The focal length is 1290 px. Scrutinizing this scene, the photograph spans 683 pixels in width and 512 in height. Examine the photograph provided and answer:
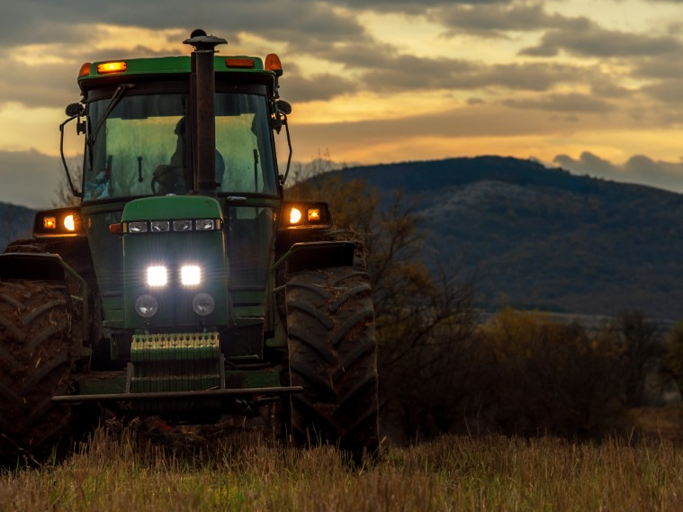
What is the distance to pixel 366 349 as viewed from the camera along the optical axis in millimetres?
9722

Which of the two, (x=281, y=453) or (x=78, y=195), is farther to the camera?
(x=78, y=195)

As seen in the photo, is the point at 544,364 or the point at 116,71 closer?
the point at 116,71

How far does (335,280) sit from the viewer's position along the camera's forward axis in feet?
33.0

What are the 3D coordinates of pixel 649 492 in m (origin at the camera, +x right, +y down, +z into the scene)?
(1.77, 1.36, 7.45)

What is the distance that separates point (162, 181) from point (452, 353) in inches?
1488

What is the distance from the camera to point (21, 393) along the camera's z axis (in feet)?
31.6

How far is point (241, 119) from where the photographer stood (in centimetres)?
1123

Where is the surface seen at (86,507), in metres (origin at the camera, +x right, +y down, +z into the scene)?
(-1.26, 1.24, 6.48)

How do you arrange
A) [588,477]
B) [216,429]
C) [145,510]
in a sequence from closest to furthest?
[145,510] → [588,477] → [216,429]

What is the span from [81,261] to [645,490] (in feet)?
18.6

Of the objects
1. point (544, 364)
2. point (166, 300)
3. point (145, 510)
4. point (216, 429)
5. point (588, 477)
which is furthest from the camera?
point (544, 364)

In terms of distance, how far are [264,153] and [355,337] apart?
2.25m

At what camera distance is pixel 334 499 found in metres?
6.46

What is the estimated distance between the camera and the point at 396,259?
149ft

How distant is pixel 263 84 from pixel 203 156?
48.7 inches

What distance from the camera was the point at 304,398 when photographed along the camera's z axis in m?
9.69

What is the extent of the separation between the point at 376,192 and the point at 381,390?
7.50 m

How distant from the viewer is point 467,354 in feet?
167

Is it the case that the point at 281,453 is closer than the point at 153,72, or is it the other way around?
the point at 281,453

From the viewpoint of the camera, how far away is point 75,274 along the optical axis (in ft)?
35.2

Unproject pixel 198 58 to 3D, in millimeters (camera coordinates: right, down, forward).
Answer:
(-1164, -1611, 10534)

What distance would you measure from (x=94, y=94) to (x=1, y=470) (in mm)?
3397
